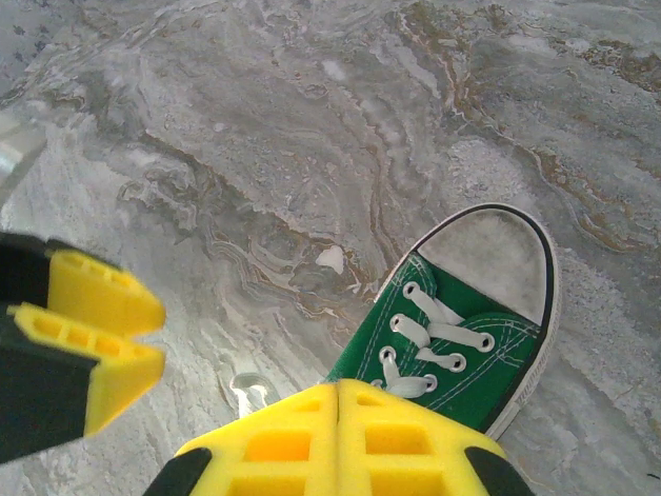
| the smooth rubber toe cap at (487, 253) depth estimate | 0.209 m |
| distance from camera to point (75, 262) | 0.210 m |
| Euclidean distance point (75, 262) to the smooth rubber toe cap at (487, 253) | 0.212 m |
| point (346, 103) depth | 0.337 m |
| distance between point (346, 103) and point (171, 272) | 0.195 m |
